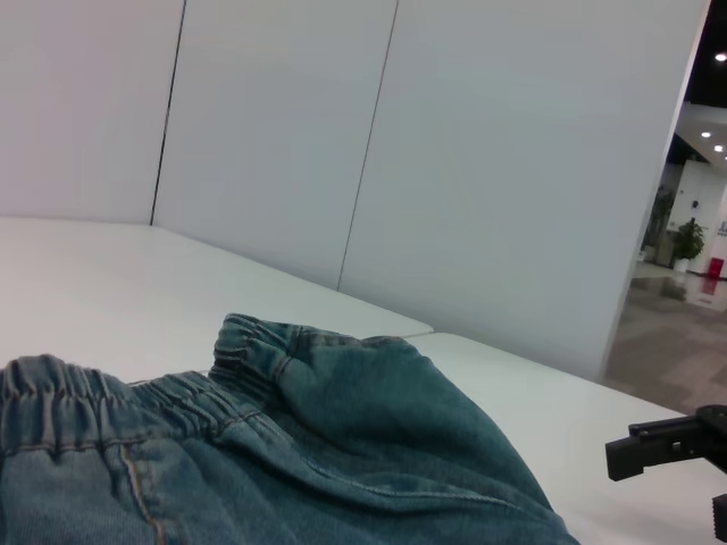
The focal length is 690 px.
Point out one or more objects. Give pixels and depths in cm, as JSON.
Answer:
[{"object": "shorts", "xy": [297, 455], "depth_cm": 33.0}, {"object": "pale panelled wall", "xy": [454, 149], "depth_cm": 92.5}]

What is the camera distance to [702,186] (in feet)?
13.39

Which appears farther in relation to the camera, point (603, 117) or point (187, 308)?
point (603, 117)

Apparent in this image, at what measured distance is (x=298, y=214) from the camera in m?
1.05

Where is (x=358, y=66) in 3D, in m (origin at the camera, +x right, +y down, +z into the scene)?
(0.003, -0.303, 1.000)

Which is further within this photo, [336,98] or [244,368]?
[336,98]

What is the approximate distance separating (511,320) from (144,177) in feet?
2.17

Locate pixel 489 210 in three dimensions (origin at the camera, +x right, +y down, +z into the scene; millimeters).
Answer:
(173, -86, 902)

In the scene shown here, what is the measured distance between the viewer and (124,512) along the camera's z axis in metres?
0.25

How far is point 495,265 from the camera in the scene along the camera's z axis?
35.33 inches

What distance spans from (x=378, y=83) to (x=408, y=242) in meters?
0.23

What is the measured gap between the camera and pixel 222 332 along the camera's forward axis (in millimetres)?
390

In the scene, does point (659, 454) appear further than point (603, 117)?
No

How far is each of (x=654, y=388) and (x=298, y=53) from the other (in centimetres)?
290.2

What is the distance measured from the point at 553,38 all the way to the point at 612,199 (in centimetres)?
21.4

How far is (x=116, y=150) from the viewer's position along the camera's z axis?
1113mm

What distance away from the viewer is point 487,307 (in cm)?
90.3

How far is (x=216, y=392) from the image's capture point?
13.67 inches
